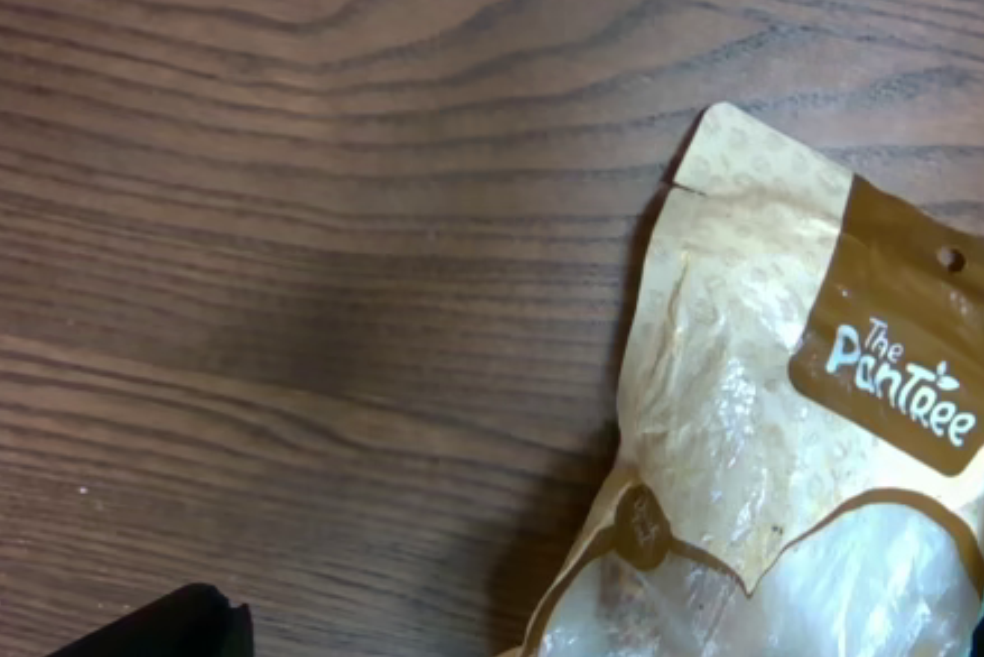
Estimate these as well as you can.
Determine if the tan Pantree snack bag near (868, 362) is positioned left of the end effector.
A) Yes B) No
B
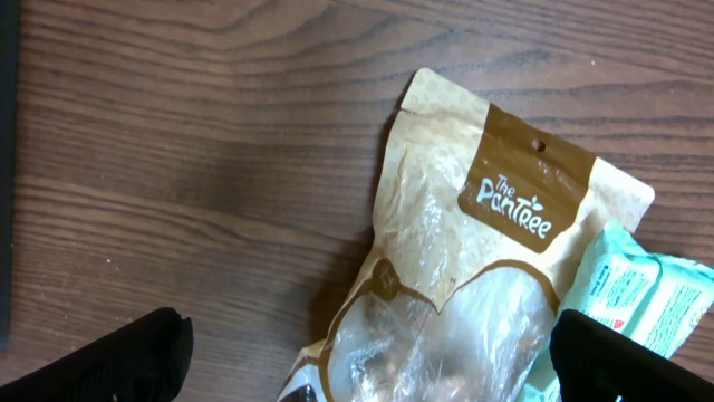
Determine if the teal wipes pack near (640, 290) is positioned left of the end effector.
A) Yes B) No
B
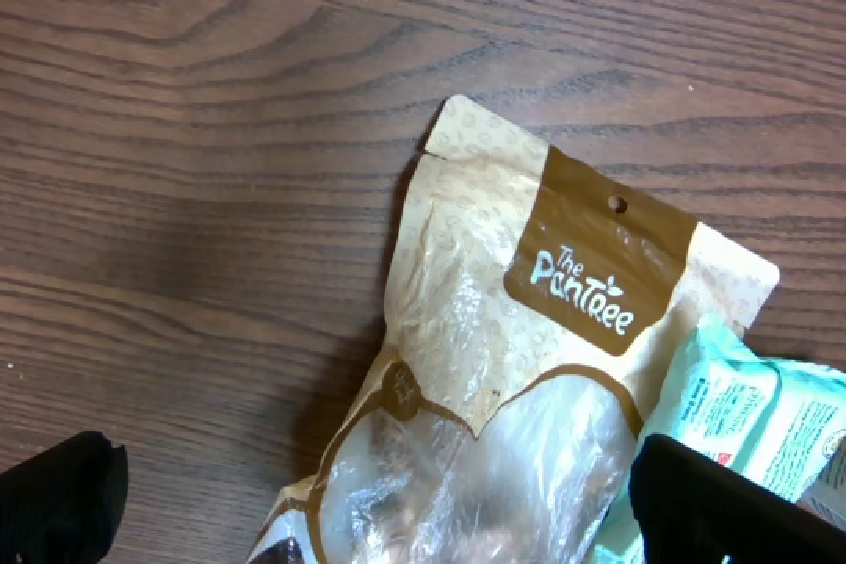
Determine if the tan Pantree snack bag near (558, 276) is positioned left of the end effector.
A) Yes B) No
B
